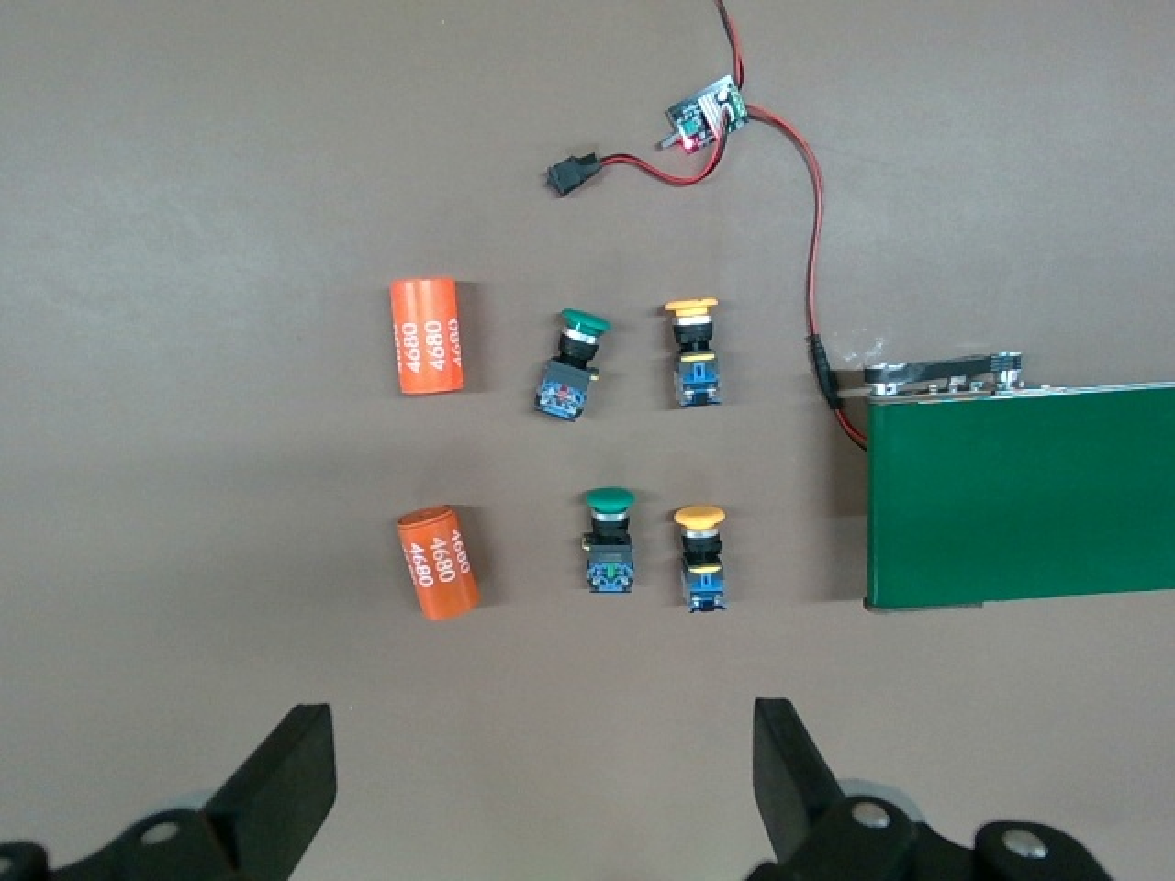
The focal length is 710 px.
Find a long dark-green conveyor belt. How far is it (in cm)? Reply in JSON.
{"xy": [1018, 494], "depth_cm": 49.5}
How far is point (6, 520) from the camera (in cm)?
57.3
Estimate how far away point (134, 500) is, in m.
0.570
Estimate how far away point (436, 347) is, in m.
0.509
